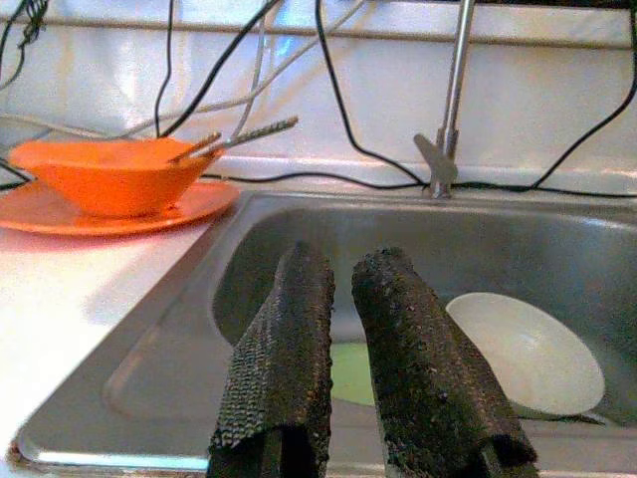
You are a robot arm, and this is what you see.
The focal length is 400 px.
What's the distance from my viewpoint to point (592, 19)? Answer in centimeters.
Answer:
Roughly 48.5 centimetres
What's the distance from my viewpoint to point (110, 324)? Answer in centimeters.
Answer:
Roughly 21.6 centimetres
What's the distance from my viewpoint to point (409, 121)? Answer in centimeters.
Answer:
Roughly 54.9 centimetres
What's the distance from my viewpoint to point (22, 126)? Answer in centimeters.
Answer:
Roughly 55.0 centimetres
